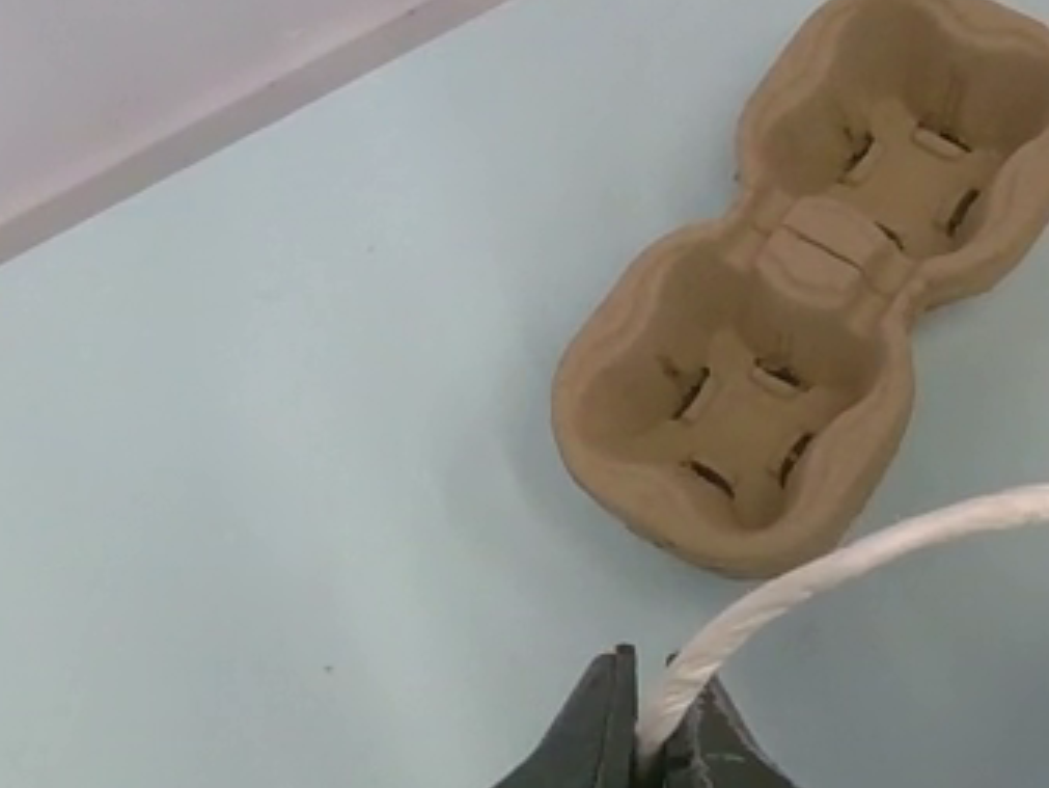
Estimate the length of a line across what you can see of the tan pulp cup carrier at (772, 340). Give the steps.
Physical size ≈ 21.2 cm
Edge pixels: (644, 533), (996, 5)
Size in pixels = √((996 − 644)² + (533 − 5)²) = 635 px
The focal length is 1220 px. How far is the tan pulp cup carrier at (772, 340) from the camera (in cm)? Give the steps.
Depth = focal length × physical size ÷ size in pixels = 1220 × 21.2 ÷ 635 = 40.7 cm
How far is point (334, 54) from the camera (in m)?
0.533
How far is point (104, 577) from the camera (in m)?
0.480
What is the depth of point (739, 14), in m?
0.495
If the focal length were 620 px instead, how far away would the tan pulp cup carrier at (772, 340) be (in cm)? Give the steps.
Depth = focal length × physical size ÷ size in pixels = 620 × 21.2 ÷ 635 = 20.7 cm
